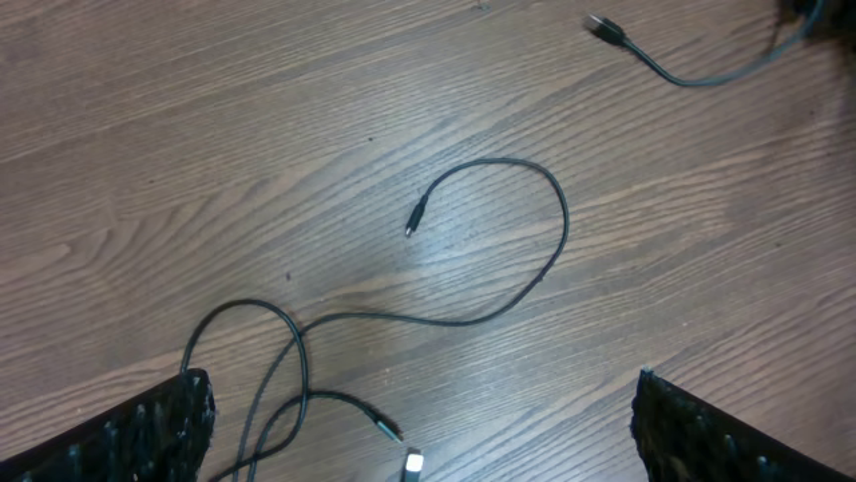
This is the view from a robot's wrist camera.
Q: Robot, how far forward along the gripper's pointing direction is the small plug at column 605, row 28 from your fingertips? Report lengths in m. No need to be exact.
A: 0.40
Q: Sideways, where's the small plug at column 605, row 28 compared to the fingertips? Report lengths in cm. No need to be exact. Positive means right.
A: 17
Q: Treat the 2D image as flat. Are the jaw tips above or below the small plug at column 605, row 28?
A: below
